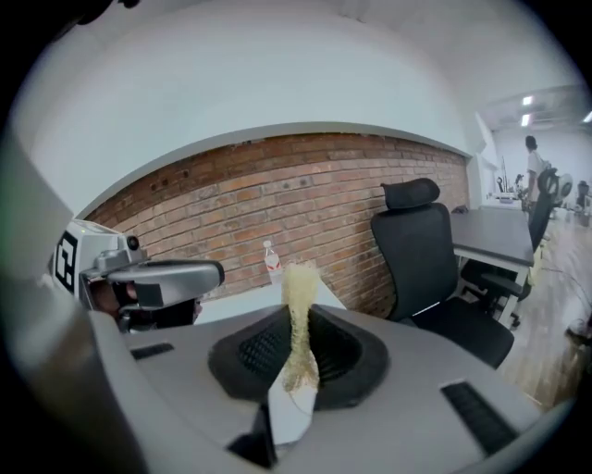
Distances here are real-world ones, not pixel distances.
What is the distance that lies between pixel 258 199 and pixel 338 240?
0.45m

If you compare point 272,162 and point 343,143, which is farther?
point 343,143

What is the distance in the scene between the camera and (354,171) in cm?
70.6

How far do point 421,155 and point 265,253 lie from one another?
4.533ft

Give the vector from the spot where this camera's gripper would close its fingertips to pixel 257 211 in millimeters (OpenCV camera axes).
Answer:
(-188, -167, 511)

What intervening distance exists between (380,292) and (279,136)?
1.15 metres

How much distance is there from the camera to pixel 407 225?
0.60m

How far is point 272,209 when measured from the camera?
0.63 metres

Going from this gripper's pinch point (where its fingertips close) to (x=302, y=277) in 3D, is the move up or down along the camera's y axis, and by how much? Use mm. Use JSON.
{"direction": "up", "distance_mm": 22}

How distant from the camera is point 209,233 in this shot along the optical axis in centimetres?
57.8

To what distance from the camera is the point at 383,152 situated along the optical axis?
73.5 cm

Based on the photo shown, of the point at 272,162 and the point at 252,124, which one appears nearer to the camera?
the point at 252,124

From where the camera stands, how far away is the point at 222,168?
1.801 ft

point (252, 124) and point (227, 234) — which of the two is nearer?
point (252, 124)

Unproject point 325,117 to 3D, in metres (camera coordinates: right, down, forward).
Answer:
(0.106, -0.510, 0.486)

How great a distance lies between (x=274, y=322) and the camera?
79 mm

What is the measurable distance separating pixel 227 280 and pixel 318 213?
0.56m

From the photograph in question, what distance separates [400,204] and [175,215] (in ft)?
3.56

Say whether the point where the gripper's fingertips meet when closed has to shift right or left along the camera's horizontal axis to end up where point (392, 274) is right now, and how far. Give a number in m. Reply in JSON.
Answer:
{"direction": "right", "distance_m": 0.439}

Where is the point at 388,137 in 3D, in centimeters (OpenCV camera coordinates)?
(59.5, -66.6, 73.0)

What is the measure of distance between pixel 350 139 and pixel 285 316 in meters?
0.88

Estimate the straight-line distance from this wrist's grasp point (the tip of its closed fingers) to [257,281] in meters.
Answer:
0.62

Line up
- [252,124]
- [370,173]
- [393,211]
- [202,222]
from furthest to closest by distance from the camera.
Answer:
[370,173] > [393,211] > [202,222] > [252,124]

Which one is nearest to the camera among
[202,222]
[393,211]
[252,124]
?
[252,124]

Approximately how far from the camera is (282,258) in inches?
26.65

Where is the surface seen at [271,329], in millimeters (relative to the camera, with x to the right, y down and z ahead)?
(-17, 55, 74)

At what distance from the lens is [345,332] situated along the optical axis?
0.06 m
